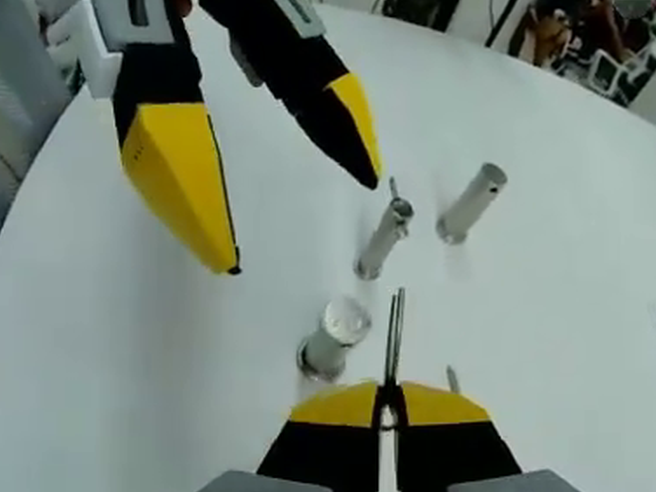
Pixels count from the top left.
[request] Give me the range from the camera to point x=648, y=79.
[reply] 211.8 cm
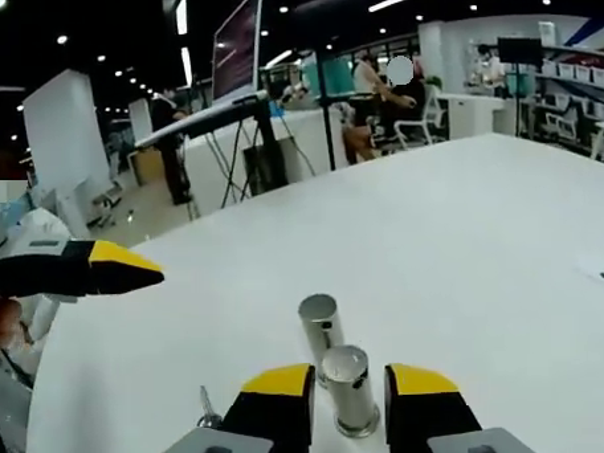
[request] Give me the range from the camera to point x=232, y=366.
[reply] 18.3 cm
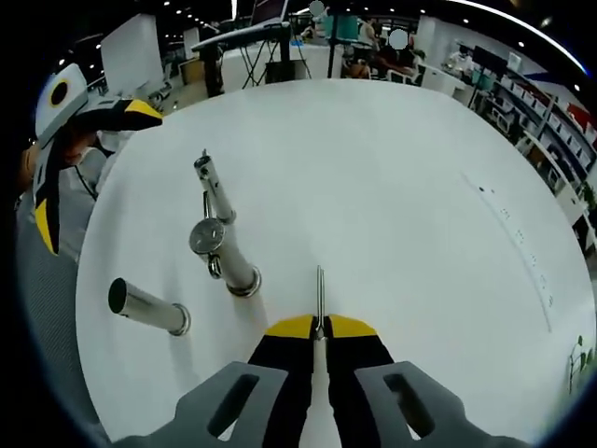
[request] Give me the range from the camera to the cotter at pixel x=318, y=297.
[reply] 12.9 cm
